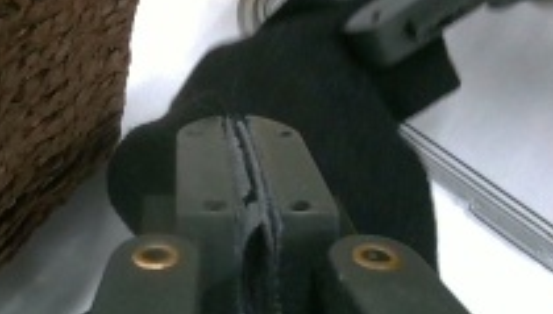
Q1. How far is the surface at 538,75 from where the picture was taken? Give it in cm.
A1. 28.1

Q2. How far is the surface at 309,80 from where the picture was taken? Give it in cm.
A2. 17.1

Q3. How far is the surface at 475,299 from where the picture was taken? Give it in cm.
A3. 22.0

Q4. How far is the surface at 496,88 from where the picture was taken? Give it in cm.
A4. 27.0

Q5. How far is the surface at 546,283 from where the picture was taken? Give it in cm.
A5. 23.1

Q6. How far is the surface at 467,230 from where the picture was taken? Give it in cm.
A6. 23.2

